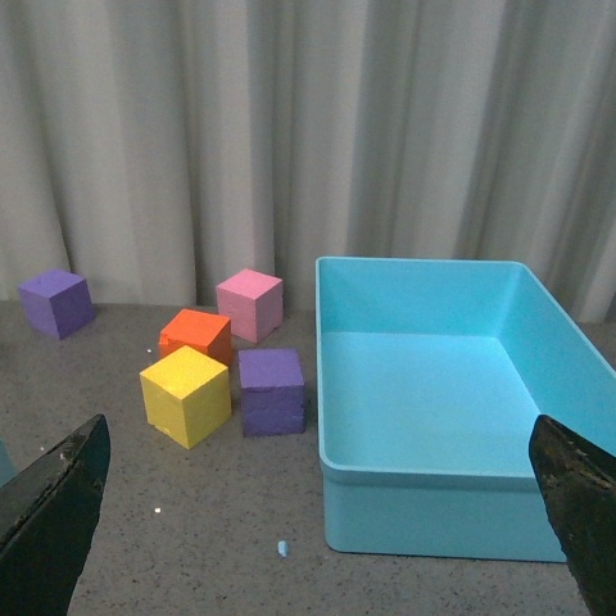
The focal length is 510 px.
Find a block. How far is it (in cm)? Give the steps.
Position in the image: (185, 388)
Edges: (162, 360), (214, 430)
Size in the image = sqrt((214 - 162)^2 + (430 - 360)^2) = 87 px
True size ≈ 8.3 cm
Distance from the camera = focal length * true size / size in the image = 510 * 8.3 / 87 = 48.7 cm
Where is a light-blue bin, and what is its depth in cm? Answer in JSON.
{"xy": [444, 356], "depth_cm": 60.4}
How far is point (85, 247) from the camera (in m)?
0.70
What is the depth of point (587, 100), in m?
0.57
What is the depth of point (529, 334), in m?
0.55
